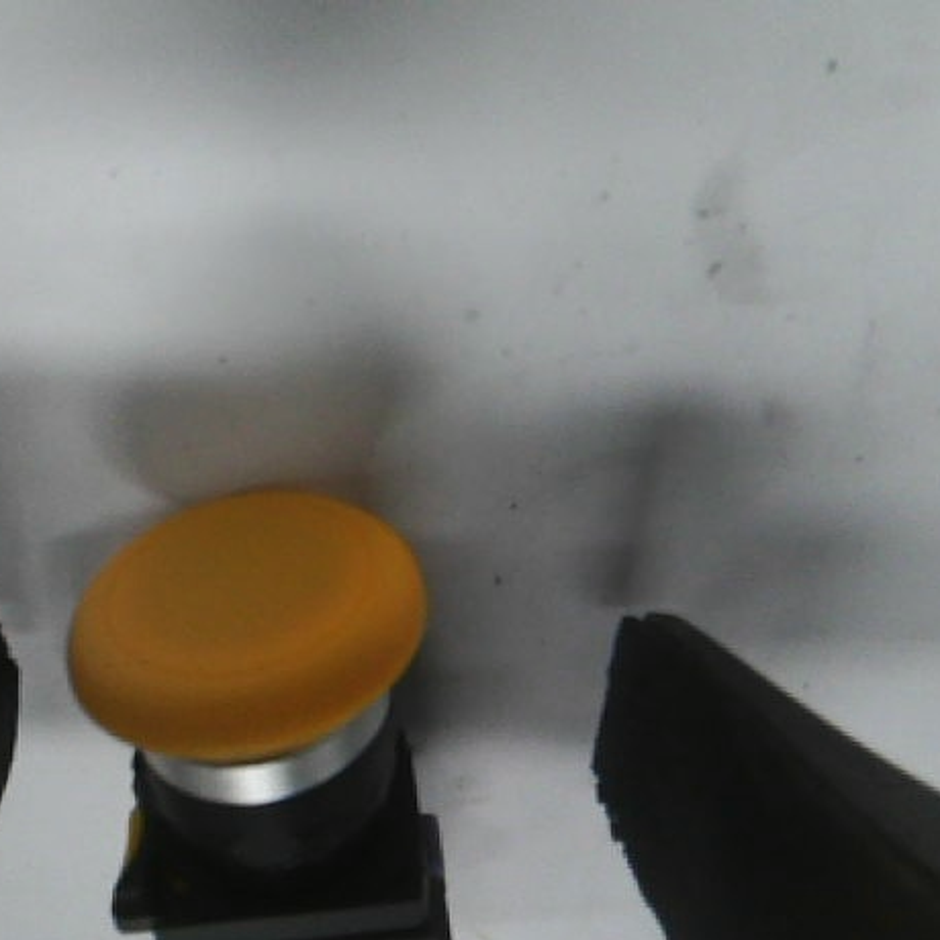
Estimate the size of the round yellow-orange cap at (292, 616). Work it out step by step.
True size ≈ 3.7 cm
Opposite edges: (72, 671), (421, 584)
Size in the image = √((421 - 72)² + (671 - 584)²) = 360 px
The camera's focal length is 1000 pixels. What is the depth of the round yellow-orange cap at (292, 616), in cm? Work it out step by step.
Distance = focal length × true size / size in the image = 1000 × 3.7 / 360 = 10.3 cm
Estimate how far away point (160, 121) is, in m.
0.104
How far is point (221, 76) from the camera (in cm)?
10.2
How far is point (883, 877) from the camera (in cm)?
6.9
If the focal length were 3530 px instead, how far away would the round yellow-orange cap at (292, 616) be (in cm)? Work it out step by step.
Distance = focal length × true size / size in the image = 3530 × 3.7 / 360 = 36.3 cm
